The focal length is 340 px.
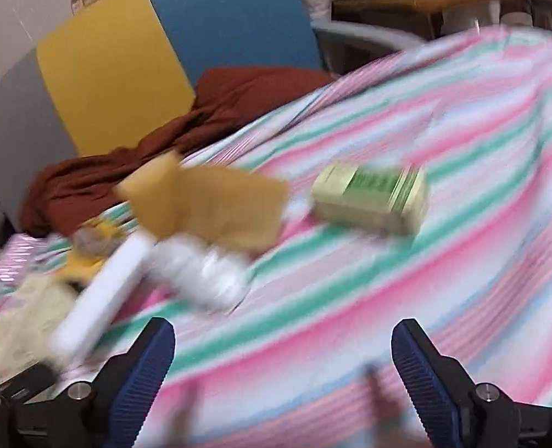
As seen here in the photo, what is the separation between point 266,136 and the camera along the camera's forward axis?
1.144ft

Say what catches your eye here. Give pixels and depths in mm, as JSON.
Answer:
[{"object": "striped cloth", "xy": [475, 230], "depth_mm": 180}]

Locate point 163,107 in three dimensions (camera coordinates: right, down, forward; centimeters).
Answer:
(-30.3, -31.6, 84.2)

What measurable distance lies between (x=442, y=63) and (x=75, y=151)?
3.024 ft

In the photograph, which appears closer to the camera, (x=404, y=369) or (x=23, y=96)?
(x=404, y=369)

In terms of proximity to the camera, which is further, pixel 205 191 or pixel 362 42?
pixel 362 42

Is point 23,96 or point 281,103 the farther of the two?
point 23,96

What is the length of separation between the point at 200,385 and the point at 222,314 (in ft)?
0.16

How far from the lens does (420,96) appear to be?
1.048 feet

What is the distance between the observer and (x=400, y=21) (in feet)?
2.49

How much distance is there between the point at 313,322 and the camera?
0.583ft

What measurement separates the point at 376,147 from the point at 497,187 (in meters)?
0.11

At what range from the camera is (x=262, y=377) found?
0.531ft

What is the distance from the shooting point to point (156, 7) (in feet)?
2.40

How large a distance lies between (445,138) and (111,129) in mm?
857

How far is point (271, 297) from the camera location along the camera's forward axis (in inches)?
7.96

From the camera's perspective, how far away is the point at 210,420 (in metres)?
0.15

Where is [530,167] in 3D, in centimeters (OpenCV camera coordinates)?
(18.6, -4.3, 19.3)
